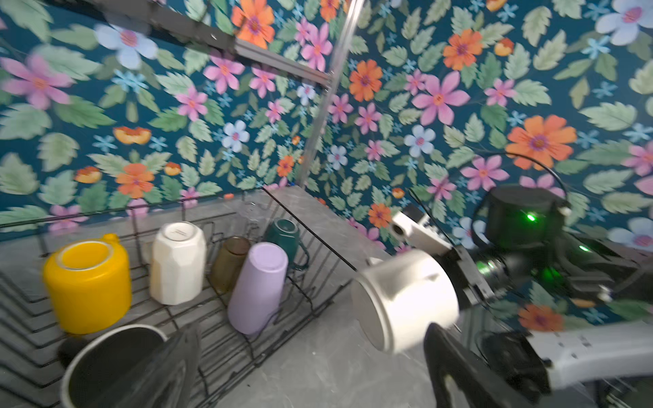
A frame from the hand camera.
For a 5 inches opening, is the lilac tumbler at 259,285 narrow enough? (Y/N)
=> Y
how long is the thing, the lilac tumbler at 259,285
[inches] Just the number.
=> 5.7
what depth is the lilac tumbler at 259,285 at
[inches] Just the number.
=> 13.2
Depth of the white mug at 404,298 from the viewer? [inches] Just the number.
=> 8.3
